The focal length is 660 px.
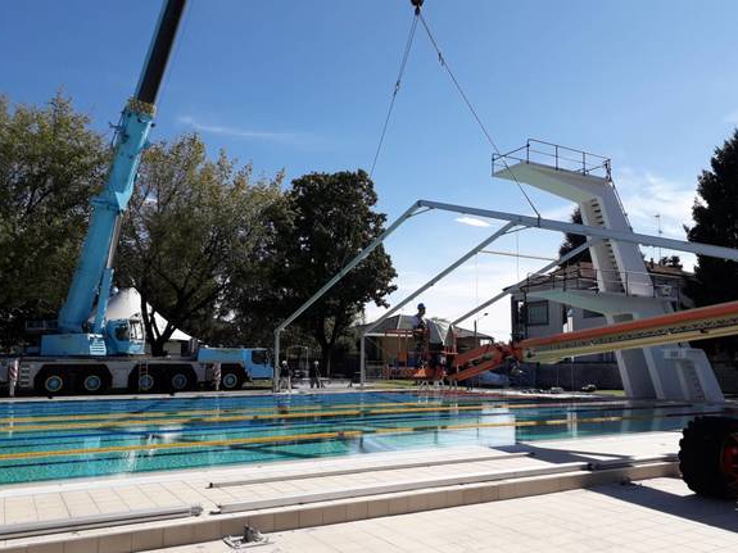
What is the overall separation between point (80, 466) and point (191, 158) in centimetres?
2714

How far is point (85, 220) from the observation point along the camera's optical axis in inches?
1175

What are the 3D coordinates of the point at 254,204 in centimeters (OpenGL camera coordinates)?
(-622, 392, -3583)

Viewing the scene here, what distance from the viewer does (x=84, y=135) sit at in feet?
99.6

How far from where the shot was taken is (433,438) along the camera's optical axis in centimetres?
1307

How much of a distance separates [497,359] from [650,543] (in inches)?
591

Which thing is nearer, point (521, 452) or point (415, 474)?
point (415, 474)

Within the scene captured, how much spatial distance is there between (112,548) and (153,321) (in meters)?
33.0

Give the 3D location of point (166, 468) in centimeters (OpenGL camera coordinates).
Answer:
(-288, -273, -935)

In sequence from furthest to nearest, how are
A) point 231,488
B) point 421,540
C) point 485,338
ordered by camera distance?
1. point 485,338
2. point 231,488
3. point 421,540

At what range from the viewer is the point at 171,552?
5.45m

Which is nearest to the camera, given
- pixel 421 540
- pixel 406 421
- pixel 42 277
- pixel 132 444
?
pixel 421 540

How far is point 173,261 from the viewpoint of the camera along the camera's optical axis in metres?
33.8

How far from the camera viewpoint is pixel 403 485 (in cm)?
713

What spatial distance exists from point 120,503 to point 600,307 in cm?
2225

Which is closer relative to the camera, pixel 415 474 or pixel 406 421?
pixel 415 474

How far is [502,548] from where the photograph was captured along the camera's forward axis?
5.68 meters

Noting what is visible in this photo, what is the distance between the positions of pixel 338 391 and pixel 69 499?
23015mm

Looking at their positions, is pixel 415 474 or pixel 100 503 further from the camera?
pixel 415 474

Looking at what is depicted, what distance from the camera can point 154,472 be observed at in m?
8.90

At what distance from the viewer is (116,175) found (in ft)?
78.3

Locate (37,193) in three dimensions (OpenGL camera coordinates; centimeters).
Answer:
(-1475, 372, -2941)

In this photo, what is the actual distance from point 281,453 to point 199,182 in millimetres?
25789
